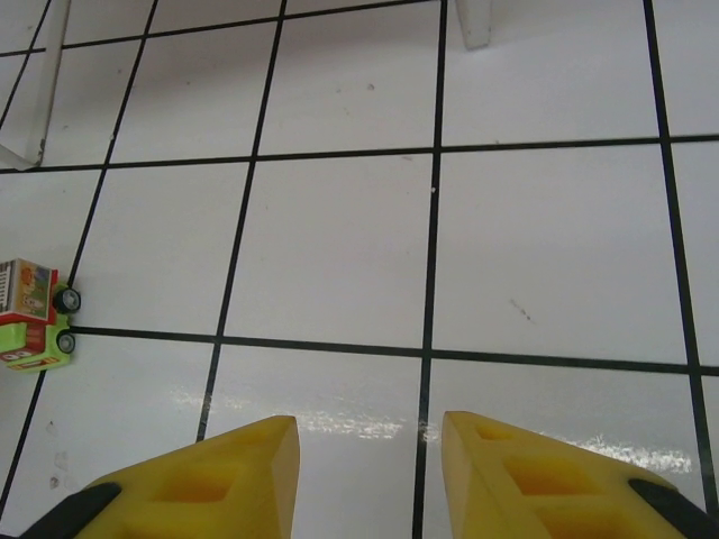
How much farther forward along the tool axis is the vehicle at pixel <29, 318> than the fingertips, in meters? 0.111 m.
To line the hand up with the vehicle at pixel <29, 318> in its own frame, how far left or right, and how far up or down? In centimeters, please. Left 16.1 cm, down 4.1 cm.
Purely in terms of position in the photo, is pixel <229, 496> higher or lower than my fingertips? Lower.
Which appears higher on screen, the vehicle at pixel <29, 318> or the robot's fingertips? The vehicle at pixel <29, 318>.
